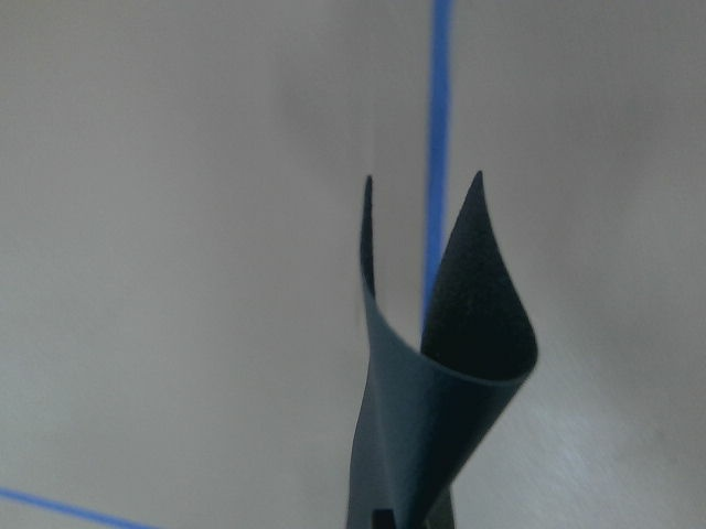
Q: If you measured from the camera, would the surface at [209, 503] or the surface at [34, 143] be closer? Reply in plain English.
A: The surface at [34, 143].
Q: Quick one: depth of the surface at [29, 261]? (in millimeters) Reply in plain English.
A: Depth: 353 mm.
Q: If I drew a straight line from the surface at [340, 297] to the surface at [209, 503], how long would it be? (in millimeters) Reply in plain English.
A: It comes to 202 mm.
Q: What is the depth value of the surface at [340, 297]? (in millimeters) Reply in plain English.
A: That's 297 mm.
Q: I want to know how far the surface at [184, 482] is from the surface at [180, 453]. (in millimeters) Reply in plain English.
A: Close to 25 mm.
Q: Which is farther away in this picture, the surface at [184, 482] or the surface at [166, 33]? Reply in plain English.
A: My answer is the surface at [184, 482].
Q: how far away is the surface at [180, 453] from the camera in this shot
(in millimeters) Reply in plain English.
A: The surface at [180, 453] sits about 368 mm away.
